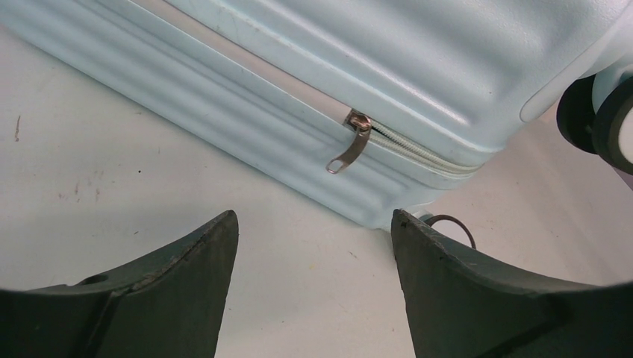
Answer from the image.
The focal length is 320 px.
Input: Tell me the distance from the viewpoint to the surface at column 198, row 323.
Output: Around 10.1 cm.
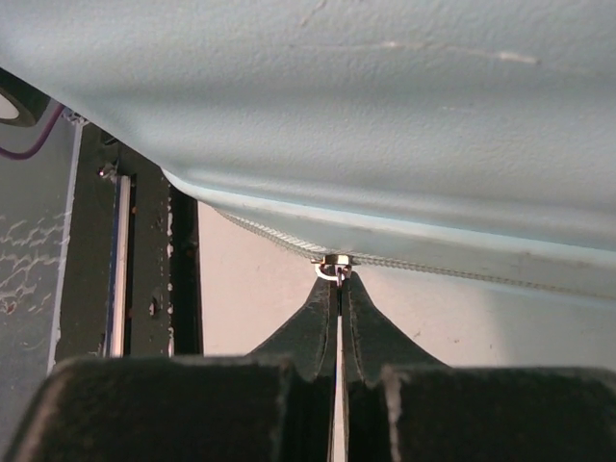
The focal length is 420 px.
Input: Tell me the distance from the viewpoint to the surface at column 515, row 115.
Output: Around 5.1 cm.
